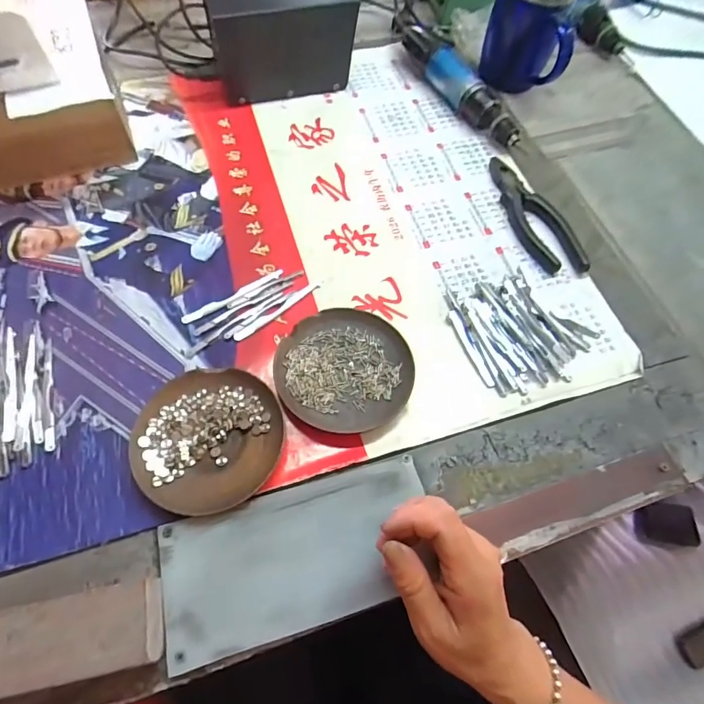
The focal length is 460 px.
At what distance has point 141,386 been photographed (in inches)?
15.37

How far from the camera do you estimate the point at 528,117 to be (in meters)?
0.580

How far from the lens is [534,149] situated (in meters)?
0.548

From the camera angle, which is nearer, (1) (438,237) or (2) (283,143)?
(1) (438,237)

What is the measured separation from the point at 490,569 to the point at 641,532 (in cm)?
83.0

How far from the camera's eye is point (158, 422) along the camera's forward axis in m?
0.363

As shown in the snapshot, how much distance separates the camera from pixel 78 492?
1.139ft

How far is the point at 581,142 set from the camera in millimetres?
571

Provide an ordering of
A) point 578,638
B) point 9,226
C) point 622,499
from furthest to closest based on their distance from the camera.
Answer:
1. point 578,638
2. point 9,226
3. point 622,499

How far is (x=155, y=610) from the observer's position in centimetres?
29.7

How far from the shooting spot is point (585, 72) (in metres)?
0.633

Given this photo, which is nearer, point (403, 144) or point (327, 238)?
point (327, 238)

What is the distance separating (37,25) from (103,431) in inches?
15.61

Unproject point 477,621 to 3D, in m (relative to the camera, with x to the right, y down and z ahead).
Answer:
(0.072, 0.154, 0.262)

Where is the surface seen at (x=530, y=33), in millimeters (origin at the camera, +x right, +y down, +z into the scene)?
(218, -389, 556)

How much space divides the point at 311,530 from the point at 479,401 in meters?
0.178

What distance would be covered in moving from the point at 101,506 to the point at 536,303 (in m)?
0.412

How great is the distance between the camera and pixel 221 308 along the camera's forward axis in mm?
426

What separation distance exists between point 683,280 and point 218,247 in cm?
48.0

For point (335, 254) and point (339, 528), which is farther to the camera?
point (335, 254)

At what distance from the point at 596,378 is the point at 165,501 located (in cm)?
37.4

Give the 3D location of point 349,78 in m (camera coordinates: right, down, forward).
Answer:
(-0.003, -0.357, 0.596)

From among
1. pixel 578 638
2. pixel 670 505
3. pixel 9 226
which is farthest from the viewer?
pixel 670 505
